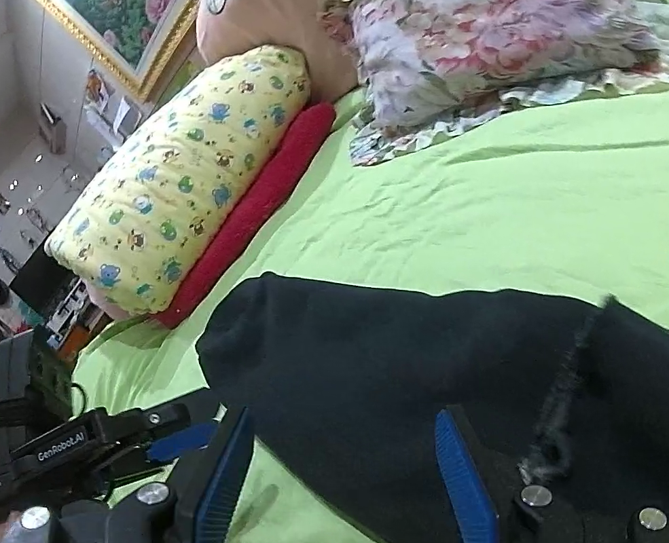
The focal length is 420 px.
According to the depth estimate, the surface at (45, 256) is 2297 mm from the camera.
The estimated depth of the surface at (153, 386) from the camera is 525 mm.
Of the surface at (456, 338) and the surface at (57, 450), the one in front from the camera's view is the surface at (57, 450).
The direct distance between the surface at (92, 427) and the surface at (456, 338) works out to 205 mm.
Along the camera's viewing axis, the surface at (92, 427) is 171 mm out.
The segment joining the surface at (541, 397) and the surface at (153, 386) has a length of 504 mm.
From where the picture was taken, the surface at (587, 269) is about 224 mm away.
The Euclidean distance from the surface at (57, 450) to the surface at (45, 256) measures 2777 mm.
